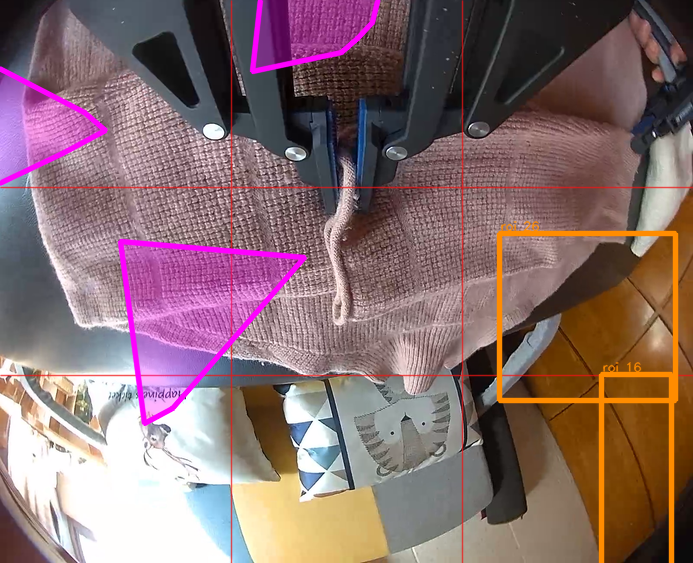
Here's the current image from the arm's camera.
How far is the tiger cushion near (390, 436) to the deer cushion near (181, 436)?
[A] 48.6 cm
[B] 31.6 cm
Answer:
A
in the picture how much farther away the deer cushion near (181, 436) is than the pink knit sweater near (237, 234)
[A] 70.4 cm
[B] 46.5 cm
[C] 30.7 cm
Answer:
C
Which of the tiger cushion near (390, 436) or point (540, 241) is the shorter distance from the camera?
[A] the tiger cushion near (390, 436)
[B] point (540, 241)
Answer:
B
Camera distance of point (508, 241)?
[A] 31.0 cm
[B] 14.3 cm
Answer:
B
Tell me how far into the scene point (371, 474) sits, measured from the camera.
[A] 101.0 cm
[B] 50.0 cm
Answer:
B
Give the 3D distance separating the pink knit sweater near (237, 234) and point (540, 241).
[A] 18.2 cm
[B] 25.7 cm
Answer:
A
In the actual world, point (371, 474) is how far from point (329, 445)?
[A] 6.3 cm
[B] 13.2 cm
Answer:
B
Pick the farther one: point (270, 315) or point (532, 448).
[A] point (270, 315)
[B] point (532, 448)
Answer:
B
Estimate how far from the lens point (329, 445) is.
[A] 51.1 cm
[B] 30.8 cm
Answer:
A
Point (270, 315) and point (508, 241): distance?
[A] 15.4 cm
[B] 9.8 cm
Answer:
A
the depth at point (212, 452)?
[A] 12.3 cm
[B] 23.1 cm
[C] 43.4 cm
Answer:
C
